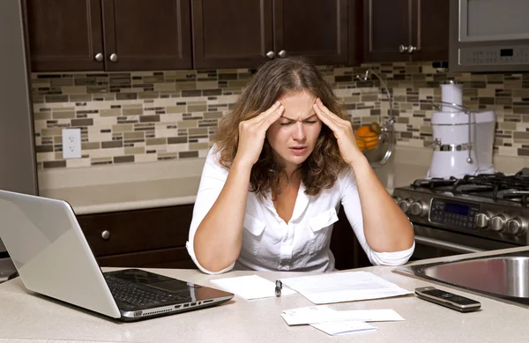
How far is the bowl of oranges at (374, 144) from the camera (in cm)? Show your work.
Opposite edges: (374, 122), (374, 167)
True span across the line of sight ~ 23.6 cm
Span in pixels = 167 - 122 = 45 px
Focal length ~ 810 px
Distance = focal length * true span / span in pixels = 810 * 23.6 / 45 = 424.8 cm
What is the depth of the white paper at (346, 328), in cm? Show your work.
Opposite edges: (316, 329), (375, 326)
True span across the line of sight ~ 11.7 cm
Span in pixels = sqrt((375 - 316)**2 + (329 - 326)**2) = 59 px
Distance = focal length * true span / span in pixels = 810 * 11.7 / 59 = 160.6 cm
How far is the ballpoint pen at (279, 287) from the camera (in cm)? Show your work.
Opposite edges: (278, 279), (278, 297)
True span across the line of sight ~ 4.0 cm
Span in pixels = 297 - 279 = 18 px
Distance = focal length * true span / span in pixels = 810 * 4.0 / 18 = 180.0 cm
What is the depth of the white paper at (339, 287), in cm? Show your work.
Opposite edges: (282, 279), (412, 293)
True span across the line of sight ~ 30.8 cm
Span in pixels = sqrt((412 - 282)**2 + (293 - 279)**2) = 131 px
Distance = focal length * true span / span in pixels = 810 * 30.8 / 131 = 190.4 cm
